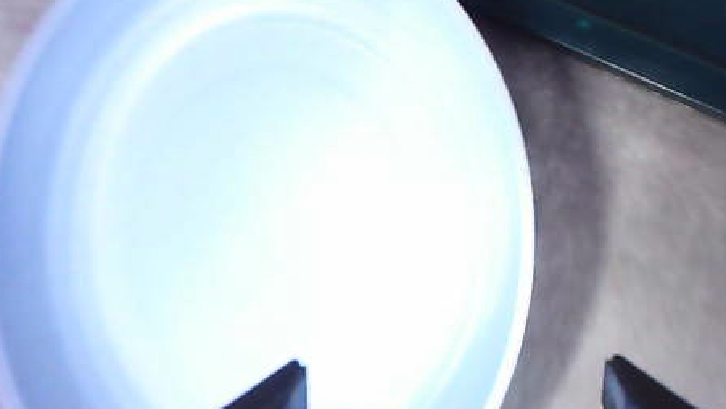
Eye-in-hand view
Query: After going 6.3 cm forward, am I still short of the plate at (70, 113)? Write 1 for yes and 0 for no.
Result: 1
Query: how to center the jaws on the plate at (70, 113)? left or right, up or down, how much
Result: Left 13.5 cm, up 1.0 cm.
